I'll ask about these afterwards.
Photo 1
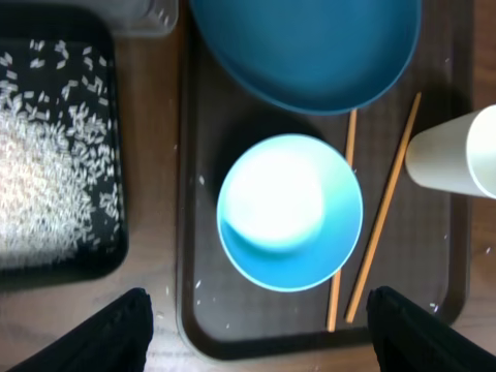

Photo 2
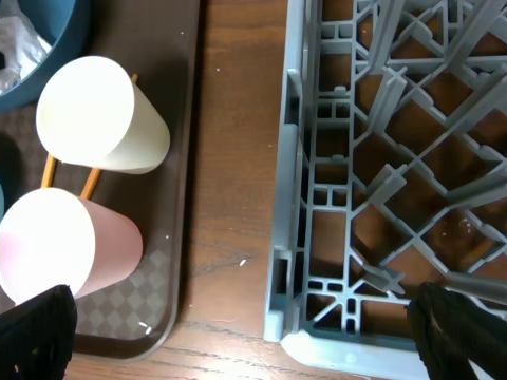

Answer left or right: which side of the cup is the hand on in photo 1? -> Left.
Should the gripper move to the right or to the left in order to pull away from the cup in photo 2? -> Right.
